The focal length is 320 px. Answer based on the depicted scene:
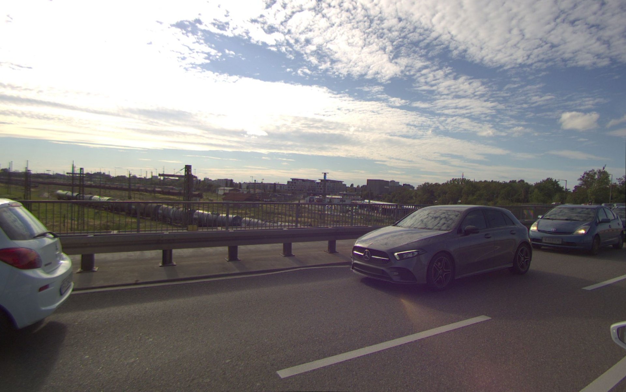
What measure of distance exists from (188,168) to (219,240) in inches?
813

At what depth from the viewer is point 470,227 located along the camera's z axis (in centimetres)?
584

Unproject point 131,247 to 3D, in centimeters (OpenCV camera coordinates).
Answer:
(-339, 86, 592)

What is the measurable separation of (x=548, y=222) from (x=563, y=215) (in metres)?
0.78

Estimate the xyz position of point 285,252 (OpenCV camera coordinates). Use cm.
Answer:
(-71, 123, 766)

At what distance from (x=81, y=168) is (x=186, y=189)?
4257cm

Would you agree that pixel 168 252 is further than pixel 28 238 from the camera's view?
Yes

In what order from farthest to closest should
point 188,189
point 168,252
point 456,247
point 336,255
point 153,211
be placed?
1. point 188,189
2. point 153,211
3. point 336,255
4. point 168,252
5. point 456,247

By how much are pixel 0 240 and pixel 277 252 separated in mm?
5255

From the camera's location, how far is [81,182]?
182 feet

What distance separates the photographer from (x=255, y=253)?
748cm

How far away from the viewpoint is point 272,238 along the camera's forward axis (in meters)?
7.25

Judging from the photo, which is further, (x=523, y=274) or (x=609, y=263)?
(x=609, y=263)

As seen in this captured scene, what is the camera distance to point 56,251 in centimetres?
359

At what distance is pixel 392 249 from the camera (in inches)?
213

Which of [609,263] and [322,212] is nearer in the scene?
[609,263]

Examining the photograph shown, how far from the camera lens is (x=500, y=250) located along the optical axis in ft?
21.1

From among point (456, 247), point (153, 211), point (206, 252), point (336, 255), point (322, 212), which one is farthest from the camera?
point (322, 212)

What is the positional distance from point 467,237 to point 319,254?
333 cm

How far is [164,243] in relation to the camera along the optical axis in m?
6.14

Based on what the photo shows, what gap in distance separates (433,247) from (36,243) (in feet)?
17.1

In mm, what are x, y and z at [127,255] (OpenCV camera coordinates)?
(-3921, 1152, 6719)

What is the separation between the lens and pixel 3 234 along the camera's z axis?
118 inches
